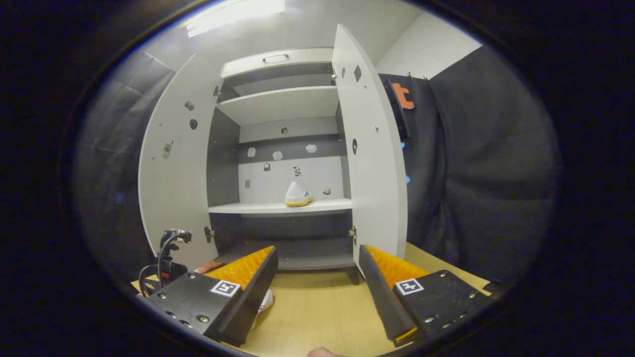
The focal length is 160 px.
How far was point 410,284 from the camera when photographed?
6.2 centimetres

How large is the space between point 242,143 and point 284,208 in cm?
52.0

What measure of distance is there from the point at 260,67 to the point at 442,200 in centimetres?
134.8

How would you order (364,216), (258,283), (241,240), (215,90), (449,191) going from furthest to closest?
(449,191) > (241,240) > (215,90) > (364,216) > (258,283)

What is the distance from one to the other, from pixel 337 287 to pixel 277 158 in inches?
26.45

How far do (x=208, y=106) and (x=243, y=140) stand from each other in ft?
1.083

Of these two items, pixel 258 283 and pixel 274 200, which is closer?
pixel 258 283

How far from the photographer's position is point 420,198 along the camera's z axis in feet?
2.765

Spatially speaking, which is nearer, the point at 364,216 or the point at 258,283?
the point at 258,283

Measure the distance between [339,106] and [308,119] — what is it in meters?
0.209

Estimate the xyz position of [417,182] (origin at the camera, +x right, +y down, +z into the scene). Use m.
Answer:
(0.611, 0.005, 0.841)

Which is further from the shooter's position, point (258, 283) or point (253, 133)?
point (253, 133)

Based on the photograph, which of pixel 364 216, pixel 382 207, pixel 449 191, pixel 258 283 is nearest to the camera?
pixel 258 283

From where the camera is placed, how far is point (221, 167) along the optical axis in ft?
1.853

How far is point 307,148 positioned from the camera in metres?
0.733

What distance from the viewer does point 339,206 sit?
17.30 inches

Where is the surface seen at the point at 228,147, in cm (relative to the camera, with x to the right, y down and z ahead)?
(-40.6, -17.9, 62.6)

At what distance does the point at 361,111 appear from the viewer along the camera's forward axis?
291 mm

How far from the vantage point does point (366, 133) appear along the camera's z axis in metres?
0.283

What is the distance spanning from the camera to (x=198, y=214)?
0.376 metres

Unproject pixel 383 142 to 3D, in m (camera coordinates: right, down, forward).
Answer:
(0.098, -0.067, 0.216)

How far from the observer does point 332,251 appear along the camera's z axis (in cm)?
49.4

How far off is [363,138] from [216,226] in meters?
0.564
